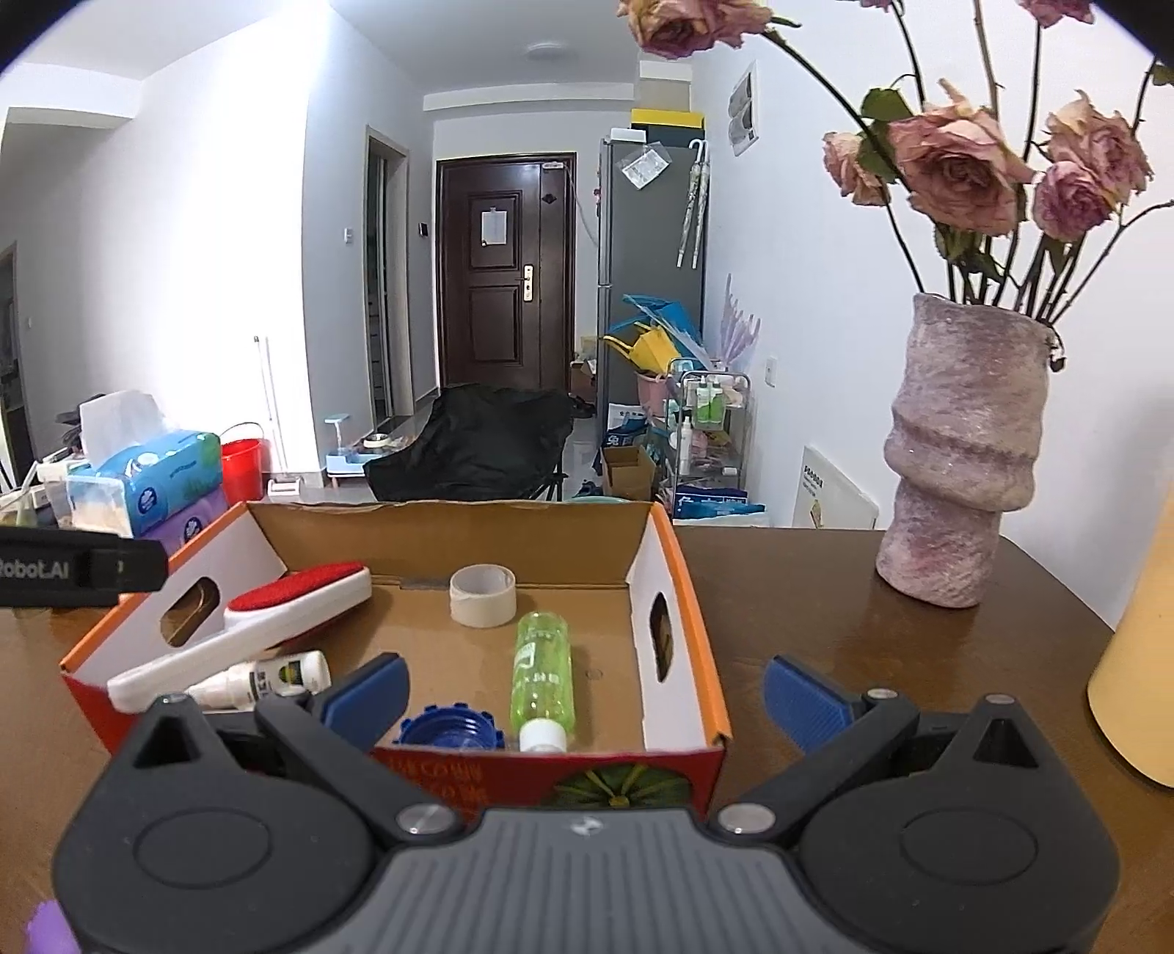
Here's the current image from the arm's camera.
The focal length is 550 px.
**If you moved each item into the custom-cut foam slot meant for the other, which would refuse to go in, the tape roll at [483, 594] or the vase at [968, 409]?**
The vase.

**If the vase tows the green bottle at [544, 697] behind it, which way is the pair heading in the image, left or right?**
Right.

**In a horizontally mirrored copy of this shot, the green bottle at [544, 697] sits on which side of the vase, right or left?**
Right.

**Treating the picture as a map oriented with north at the top, which is further south: the vase or the green bottle at [544, 697]?**
The green bottle.

**If the tape roll were tagged 'large' and the vase tagged 'small', would the tags be wrong?**
Yes.

